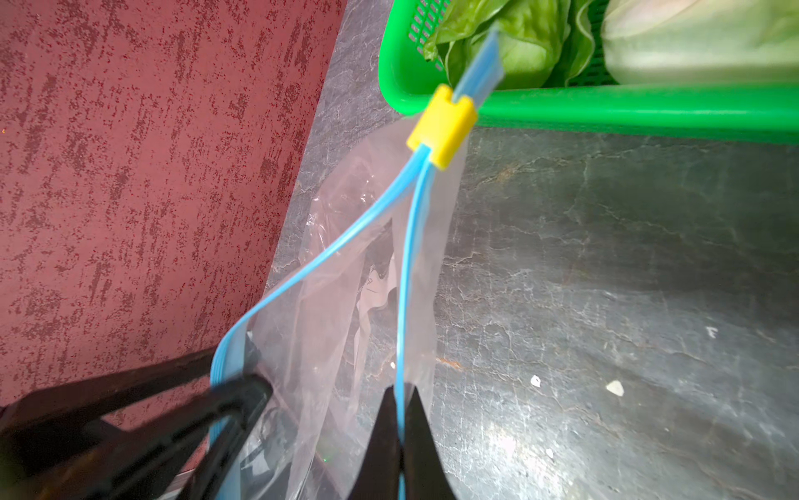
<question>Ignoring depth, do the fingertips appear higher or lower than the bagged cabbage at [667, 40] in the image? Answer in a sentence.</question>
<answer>The fingertips are lower in the image.</answer>
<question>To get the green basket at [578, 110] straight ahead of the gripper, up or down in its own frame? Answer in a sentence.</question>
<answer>In the gripper frame, the vertical direction toward the green basket at [578, 110] is up.</answer>
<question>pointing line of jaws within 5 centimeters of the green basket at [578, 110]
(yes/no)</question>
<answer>No</answer>
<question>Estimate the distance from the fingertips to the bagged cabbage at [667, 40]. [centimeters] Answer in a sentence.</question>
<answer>Measured at the fingertips, my distance to the bagged cabbage at [667, 40] is 20.7 centimeters.</answer>
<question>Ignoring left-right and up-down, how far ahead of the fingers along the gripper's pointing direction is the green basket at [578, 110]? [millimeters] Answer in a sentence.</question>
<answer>Depth-wise, along the approach, the green basket at [578, 110] lies in front of the fingers by 85 millimeters.</answer>
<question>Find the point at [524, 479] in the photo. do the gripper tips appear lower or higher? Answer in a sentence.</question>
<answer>In the photo, the gripper tips appear higher than the point at [524, 479].</answer>
